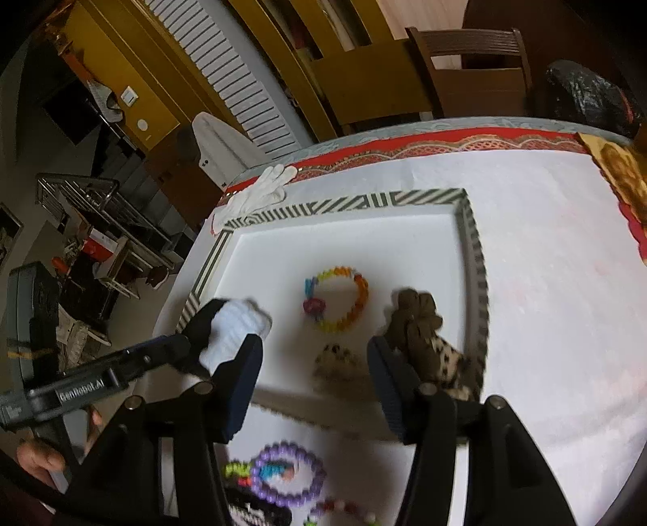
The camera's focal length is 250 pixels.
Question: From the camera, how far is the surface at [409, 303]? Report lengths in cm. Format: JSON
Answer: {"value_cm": 18.3}

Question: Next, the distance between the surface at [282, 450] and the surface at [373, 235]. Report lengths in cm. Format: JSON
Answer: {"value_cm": 23.7}

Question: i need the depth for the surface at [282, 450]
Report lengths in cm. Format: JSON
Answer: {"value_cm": 17.9}

